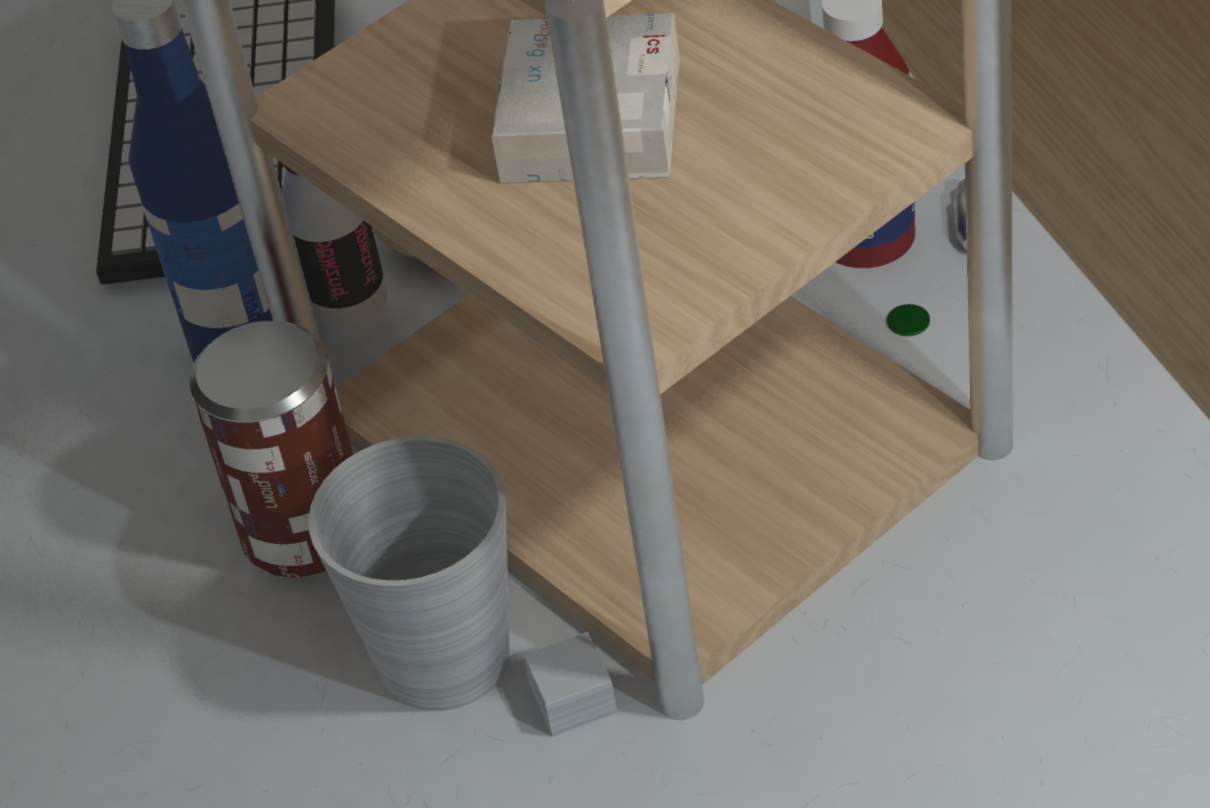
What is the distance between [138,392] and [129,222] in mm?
120

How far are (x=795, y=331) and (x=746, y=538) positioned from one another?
0.142 meters

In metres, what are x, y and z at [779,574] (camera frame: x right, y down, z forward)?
(0.083, 0.081, 1.259)

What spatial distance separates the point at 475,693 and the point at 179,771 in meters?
0.143

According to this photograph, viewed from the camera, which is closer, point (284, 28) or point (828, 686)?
point (828, 686)

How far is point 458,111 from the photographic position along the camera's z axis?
1215mm

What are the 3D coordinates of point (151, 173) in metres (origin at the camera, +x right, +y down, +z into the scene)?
(-0.226, -0.115, 1.318)

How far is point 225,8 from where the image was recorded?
1186 millimetres

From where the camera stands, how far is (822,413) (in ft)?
4.359

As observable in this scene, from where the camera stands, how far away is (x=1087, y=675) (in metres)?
1.217

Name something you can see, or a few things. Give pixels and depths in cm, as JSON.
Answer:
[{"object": "coin", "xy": [907, 320], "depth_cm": 138.6}, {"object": "bottle", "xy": [337, 265], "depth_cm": 138.1}]

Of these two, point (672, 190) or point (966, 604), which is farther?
point (966, 604)

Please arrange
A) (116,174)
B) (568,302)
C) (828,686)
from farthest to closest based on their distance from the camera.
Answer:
(116,174)
(828,686)
(568,302)

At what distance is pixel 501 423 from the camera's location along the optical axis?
1.350 metres

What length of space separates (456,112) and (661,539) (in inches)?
8.98

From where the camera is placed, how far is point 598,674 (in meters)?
1.219

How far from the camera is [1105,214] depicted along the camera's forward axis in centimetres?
278.1

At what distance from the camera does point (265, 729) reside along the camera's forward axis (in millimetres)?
1250
